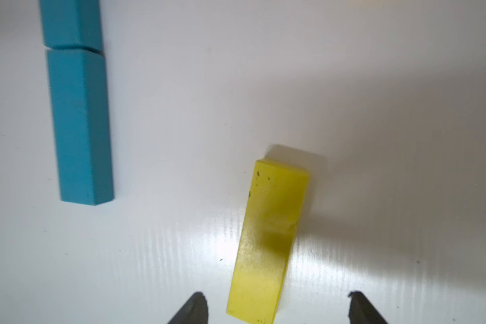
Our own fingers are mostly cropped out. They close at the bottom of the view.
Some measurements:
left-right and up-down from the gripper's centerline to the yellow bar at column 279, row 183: Right 0.2 cm and up 3.3 cm
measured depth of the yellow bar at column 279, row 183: 11.7 cm
